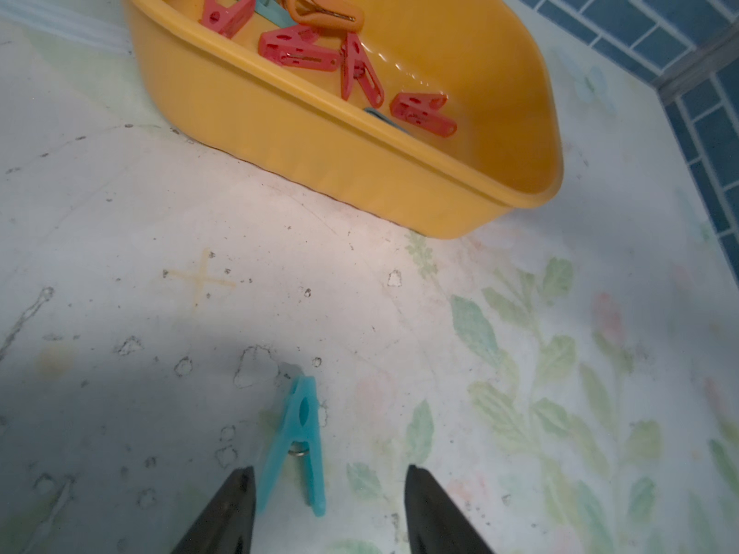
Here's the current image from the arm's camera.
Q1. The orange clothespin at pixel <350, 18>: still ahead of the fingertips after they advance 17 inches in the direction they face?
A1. nope

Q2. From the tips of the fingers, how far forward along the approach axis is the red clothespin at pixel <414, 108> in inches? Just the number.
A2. 8.2

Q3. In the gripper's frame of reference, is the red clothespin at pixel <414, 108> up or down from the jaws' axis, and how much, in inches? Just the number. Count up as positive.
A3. 3.9

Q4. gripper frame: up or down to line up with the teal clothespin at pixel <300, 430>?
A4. down

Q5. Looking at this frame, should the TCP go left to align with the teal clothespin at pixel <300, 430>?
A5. yep

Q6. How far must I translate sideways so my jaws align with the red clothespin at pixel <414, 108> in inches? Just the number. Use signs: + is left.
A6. -2.5

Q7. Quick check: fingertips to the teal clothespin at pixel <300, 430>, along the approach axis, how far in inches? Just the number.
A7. 1.4

